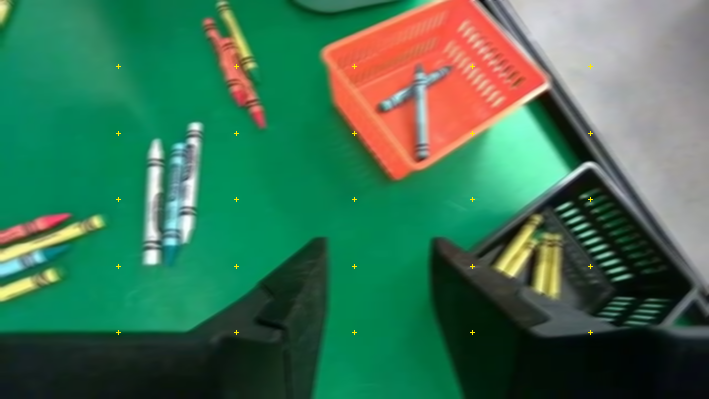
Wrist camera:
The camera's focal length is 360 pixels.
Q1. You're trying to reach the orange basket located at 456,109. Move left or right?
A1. right

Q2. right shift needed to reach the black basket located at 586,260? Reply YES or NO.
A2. YES

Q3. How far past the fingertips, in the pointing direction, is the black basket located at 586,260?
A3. 161 mm

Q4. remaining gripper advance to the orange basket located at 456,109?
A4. 239 mm

